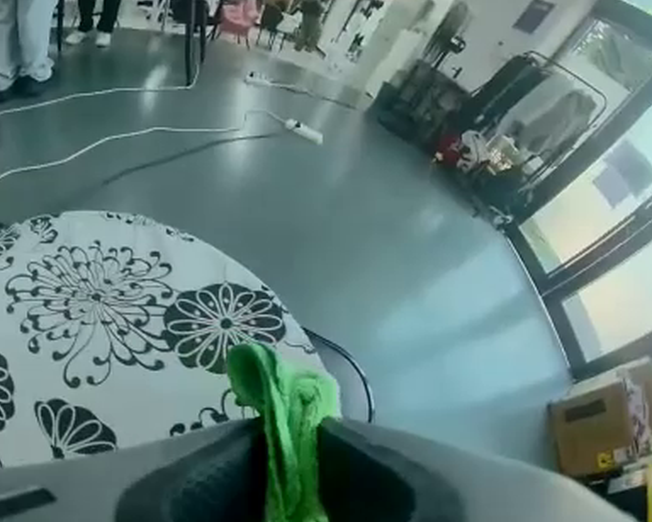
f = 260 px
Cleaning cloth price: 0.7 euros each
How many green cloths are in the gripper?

Just one

Relative to the spot at [75, 312], how far back does the spot at [481, 349] sit? Give it in millimeters.

955 mm

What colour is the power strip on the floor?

White

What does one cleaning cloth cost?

One cleaning cloth costs 0.7 euros.

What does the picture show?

A gripper holds a green cloth by a round table with a black and white floral covering, in a room with cables on the floor, a clothes rack and cardboard boxes by the windows.

